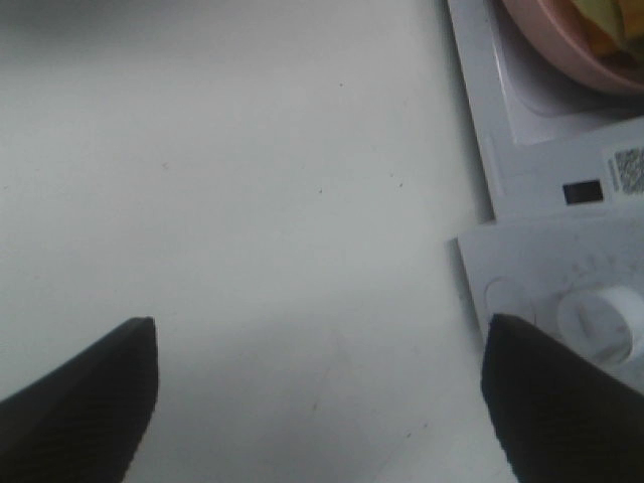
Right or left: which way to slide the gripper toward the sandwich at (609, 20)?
Right
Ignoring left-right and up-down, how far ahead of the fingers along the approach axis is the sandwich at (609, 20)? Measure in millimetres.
235 millimetres
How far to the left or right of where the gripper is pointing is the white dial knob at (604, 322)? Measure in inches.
Right: 4.9 inches
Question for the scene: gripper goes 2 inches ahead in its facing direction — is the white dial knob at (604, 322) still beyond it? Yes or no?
Yes
